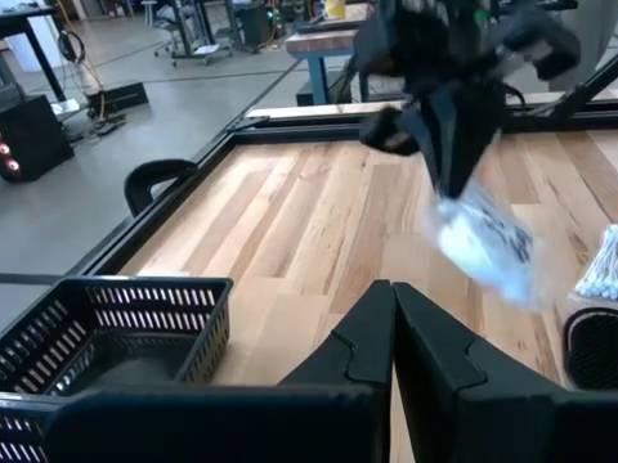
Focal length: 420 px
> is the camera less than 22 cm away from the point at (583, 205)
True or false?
False.
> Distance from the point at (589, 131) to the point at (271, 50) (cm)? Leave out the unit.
523.3
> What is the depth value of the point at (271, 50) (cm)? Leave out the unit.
526.8
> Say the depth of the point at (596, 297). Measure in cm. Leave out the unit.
31.0
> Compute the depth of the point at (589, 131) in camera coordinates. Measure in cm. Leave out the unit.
55.4
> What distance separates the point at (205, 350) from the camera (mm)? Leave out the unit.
297
